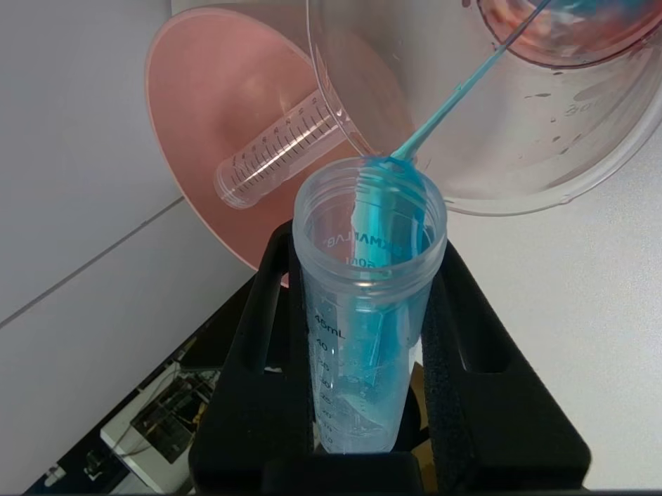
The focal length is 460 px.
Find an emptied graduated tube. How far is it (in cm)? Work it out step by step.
Location: (302, 135)
Endpoints: (260, 132), (293, 175)
Size in pixels = √((293 − 260)² + (175 − 132)²) = 54 px
Physical size ≈ 2.8 cm
Depth = focal length × physical size / size in pixels = 460 × 2.8 / 54 = 23.9 cm
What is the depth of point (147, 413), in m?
2.392
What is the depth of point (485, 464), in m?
0.063
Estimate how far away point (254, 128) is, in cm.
27.6
